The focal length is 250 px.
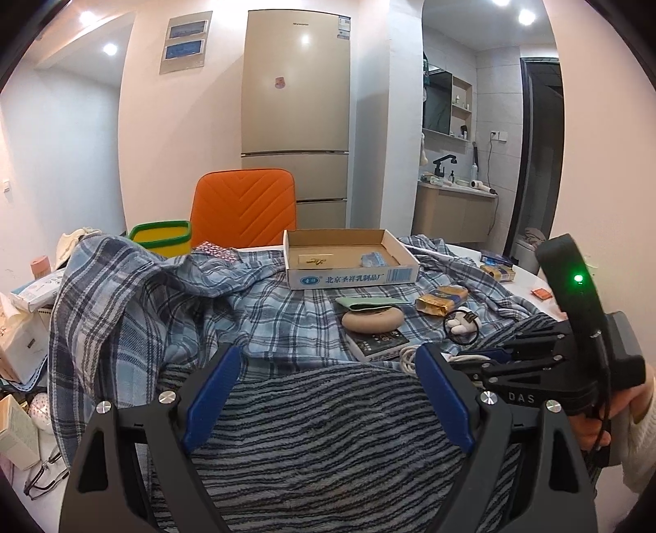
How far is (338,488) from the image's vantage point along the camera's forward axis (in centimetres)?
11.8

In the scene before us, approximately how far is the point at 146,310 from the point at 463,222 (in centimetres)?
191.8

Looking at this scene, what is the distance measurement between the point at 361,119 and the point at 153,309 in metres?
1.722

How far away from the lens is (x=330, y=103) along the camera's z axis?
3.310 feet

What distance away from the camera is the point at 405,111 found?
46.58 inches

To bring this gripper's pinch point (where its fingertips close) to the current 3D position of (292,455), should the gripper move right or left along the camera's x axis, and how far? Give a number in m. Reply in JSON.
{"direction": "left", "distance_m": 0.025}

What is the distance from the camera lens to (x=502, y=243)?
179.8cm

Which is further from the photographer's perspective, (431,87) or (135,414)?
(431,87)

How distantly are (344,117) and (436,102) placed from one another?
1124 mm

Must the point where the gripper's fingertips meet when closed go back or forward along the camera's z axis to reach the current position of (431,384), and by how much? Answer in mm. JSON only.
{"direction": "back", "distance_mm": 37}

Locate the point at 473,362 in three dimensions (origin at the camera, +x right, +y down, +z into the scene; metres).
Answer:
(0.123, 0.073, 0.180)

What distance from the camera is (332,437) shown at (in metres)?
0.155

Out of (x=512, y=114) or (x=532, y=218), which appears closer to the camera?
(x=512, y=114)

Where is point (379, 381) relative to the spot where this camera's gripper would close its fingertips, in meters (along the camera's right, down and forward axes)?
(0.044, 0.055, 0.070)

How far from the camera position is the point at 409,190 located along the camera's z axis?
1423 millimetres

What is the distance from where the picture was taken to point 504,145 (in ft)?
5.048

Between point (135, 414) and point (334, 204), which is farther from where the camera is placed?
point (334, 204)

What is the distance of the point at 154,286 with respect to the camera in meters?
0.218

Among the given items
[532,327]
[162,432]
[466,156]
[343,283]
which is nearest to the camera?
[162,432]

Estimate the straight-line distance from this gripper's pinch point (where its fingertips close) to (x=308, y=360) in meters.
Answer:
0.134

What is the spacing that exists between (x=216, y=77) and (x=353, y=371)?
71.28 inches

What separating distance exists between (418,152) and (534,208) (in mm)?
2117

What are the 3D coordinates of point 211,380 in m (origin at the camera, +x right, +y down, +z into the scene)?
(-0.044, 0.039, 0.082)

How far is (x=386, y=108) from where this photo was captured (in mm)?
1175

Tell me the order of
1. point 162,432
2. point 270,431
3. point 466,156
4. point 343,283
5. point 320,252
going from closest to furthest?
point 162,432
point 270,431
point 343,283
point 320,252
point 466,156

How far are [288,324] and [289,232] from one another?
285mm

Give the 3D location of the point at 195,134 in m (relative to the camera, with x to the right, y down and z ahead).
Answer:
(-0.856, -0.919, 1.276)
